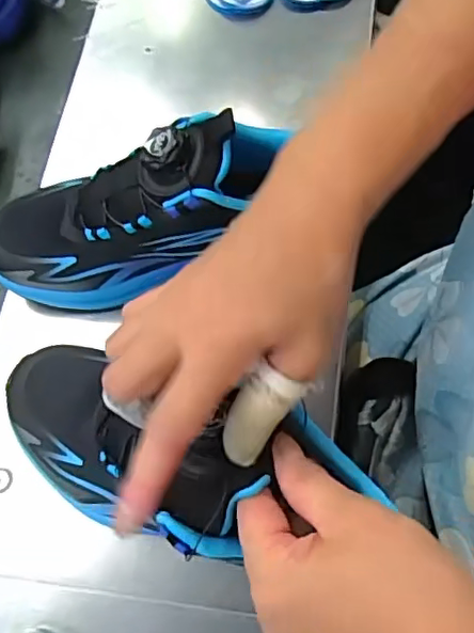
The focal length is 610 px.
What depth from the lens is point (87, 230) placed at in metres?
0.37

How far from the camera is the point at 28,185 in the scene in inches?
19.35

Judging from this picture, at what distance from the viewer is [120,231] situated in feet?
1.18

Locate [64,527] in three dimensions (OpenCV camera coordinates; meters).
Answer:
(-0.106, 0.131, 0.383)

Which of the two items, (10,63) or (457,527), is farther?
(10,63)

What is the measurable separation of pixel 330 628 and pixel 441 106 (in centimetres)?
21.1

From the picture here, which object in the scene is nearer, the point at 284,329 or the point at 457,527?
the point at 284,329

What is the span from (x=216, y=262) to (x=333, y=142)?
0.229ft

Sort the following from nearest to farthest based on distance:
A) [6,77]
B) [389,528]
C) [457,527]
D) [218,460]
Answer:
[389,528] → [218,460] → [457,527] → [6,77]

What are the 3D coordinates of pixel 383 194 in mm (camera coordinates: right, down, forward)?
(62, -51, 254)

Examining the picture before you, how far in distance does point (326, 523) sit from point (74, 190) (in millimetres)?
261

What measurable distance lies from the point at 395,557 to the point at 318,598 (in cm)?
3.2

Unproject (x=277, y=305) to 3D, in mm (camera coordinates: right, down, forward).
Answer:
(16, -4, 246)

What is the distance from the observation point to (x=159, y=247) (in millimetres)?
368

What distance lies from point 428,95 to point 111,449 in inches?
8.96

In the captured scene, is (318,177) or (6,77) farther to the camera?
(6,77)

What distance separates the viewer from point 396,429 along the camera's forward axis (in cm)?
40.5

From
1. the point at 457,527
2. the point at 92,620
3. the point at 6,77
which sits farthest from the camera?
the point at 6,77

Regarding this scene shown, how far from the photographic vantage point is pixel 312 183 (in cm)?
24.9

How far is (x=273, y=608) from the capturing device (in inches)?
9.06

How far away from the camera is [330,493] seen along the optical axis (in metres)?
0.26

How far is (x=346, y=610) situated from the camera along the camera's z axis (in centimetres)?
21.7

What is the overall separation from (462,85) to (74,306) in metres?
0.28
